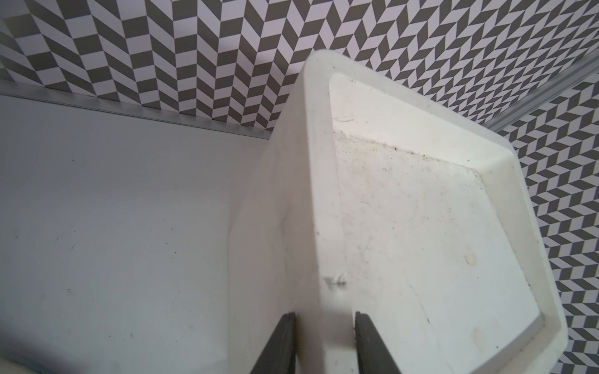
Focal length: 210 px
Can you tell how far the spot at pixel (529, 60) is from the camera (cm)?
44 cm

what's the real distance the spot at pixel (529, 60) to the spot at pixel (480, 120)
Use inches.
7 in

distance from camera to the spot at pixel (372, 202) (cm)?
16 cm

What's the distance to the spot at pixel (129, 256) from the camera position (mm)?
260 mm

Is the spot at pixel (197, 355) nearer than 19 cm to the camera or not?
nope

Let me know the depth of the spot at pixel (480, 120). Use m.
0.61 m

